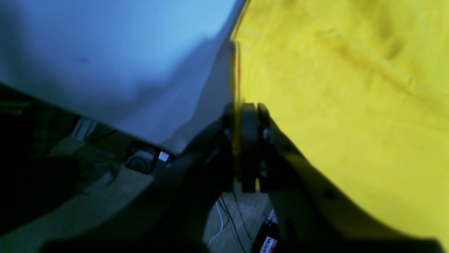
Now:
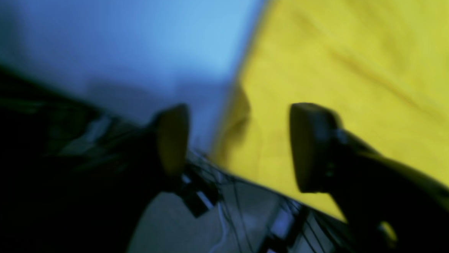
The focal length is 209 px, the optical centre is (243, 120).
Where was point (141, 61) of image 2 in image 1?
[99, 53]
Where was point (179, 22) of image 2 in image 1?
[138, 8]
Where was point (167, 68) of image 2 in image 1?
[129, 60]
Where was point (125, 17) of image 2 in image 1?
[77, 4]
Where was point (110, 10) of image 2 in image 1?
out of view
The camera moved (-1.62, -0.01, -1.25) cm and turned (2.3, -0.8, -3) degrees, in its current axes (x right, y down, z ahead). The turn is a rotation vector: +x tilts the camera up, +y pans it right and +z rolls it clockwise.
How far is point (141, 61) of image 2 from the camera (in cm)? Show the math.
In image 1: (99, 53)
Lens distortion: small
With the camera's turn undone = (99, 53) rotated by (-2.3, 0.8, 3) degrees = (108, 56)
Shift in x = 108 - 141 = -33 px
Pixels from centre = 108 - 243 = -135 px
Depth = (focal length * move right - pixels from centre * move ahead) / shift = (209 * (-1.62) - (-135) * (-1.25)) / (-33) = (-338.58 - 168.75) / (-33) = -507.33 / (-33) = 15.4 cm
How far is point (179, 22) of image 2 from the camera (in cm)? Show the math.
In image 1: (138, 8)
Lens distortion: small
With the camera's turn undone = (138, 8) rotated by (-2.3, 0.8, 3) degrees = (149, 14)
Shift in x = 149 - 179 = -30 px
Pixels from centre = 149 - 243 = -94 px
Depth = (focal length * move right - pixels from centre * move ahead) / shift = (209 * (-1.62) - (-94) * (-1.25)) / (-30) = (-338.58 - 117.5) / (-30) = -456.08 / (-30) = 15.2 cm
